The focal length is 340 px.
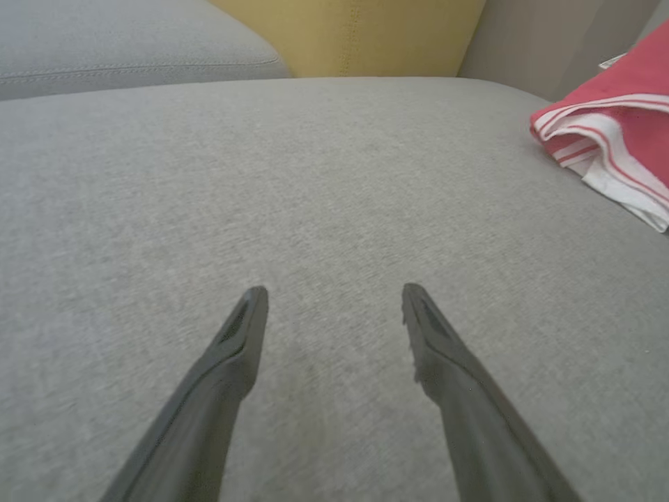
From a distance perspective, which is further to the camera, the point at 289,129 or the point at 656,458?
the point at 289,129

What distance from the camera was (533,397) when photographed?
13.1 cm

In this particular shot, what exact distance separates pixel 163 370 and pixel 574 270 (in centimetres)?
21.7

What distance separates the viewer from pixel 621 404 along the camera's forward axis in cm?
13.7

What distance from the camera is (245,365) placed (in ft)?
0.261

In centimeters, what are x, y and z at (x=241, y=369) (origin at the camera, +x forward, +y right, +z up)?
(7.8, -2.2, -2.8)

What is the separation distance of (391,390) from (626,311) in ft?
0.508

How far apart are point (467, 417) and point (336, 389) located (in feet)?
0.192

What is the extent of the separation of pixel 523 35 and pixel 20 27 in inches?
28.16

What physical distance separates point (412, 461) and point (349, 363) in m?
0.037

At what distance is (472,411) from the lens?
6.4cm

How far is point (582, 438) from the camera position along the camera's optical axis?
123mm

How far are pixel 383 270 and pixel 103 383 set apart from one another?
11.5 cm

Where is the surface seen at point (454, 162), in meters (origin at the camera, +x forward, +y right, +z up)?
(0.260, 0.090, 0.067)

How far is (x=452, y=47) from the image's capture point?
627 millimetres

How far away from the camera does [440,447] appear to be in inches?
4.32

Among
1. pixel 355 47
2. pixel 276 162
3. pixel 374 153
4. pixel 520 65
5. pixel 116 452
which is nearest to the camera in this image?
pixel 116 452

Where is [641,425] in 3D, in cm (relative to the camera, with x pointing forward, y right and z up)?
(13.1, 12.6, -7.1)

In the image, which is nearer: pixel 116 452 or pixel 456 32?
pixel 116 452

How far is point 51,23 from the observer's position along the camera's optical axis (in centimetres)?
40.2

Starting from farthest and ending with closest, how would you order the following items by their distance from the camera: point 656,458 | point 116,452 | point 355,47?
point 355,47, point 656,458, point 116,452

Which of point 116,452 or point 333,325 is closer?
point 116,452

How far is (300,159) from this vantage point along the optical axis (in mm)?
214
